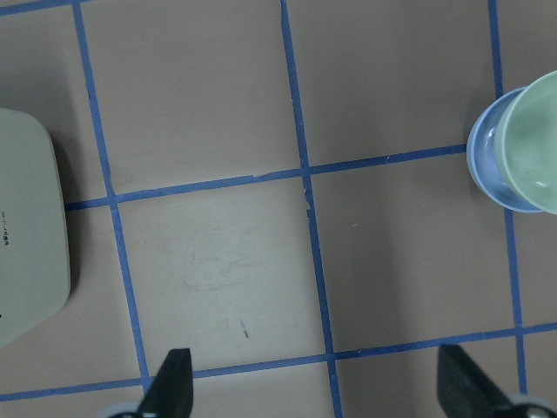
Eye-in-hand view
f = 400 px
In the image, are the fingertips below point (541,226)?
yes
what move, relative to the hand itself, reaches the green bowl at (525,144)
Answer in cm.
23.8 right, 9.6 up, 27.1 forward
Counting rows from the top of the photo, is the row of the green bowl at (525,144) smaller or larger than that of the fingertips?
smaller
